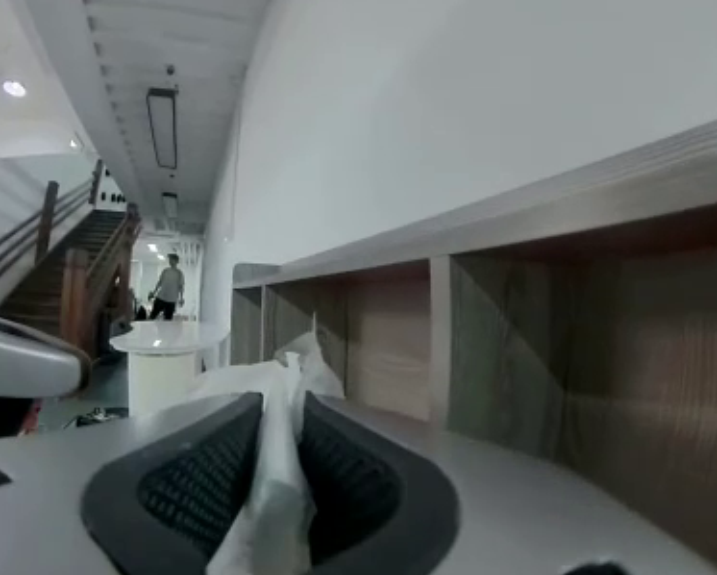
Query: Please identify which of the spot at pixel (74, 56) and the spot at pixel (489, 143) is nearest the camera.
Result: The spot at pixel (489, 143)
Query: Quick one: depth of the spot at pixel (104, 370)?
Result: 2480 mm
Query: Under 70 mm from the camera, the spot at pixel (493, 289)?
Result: No
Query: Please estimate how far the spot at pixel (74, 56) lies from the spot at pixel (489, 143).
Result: 2438 mm
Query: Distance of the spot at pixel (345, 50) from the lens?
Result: 471 mm
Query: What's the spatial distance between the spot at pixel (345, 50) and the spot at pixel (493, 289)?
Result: 572 mm
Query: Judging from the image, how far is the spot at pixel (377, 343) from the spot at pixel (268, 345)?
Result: 149 mm
